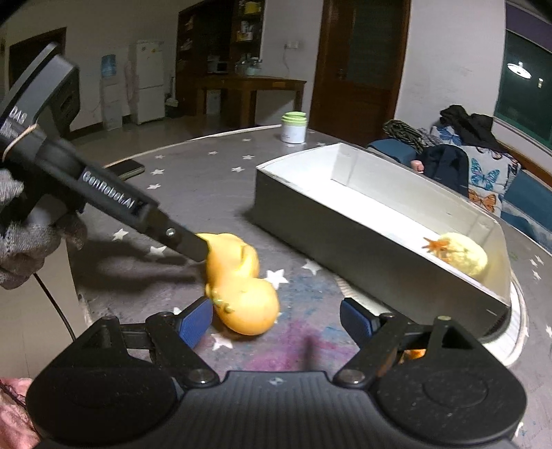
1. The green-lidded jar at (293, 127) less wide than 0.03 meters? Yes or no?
no
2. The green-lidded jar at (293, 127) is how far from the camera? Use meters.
0.585 meters
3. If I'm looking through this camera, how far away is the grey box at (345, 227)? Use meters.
0.219 meters
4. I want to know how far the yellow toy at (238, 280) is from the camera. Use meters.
0.179 meters
